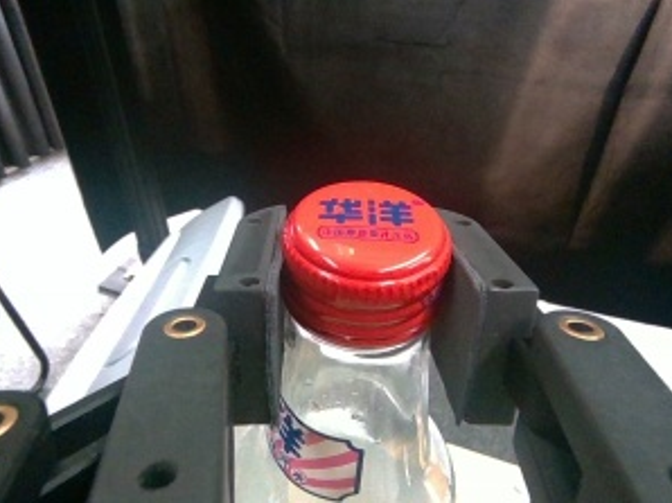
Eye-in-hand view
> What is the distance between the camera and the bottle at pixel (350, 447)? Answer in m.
About 0.094 m.
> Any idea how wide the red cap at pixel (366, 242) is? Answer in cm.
I'd say 2.8 cm.
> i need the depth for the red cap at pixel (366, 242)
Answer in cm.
8.8 cm from the camera.
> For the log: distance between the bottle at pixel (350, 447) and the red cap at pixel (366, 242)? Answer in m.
Around 0.040 m, point to point.
